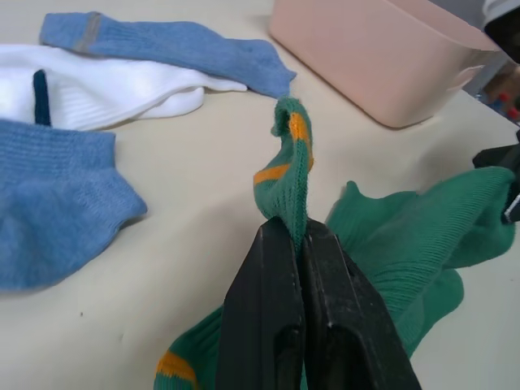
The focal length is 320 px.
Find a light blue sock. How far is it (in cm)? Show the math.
Pixel: (181, 44)
Endpoints: (44, 17), (295, 73)
Size in the image = √((295 − 44)² + (73 − 17)²) = 257 px
Real size ≈ 22.1 cm
Depth = focal length × real size / size in the image = 320 × 22.1 / 257 = 27.5 cm
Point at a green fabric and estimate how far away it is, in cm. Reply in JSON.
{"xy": [407, 239], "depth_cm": 12.1}
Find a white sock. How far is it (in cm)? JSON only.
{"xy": [94, 93], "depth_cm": 20.2}
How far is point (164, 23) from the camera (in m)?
0.291
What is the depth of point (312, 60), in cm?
36.7
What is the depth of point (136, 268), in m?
0.143
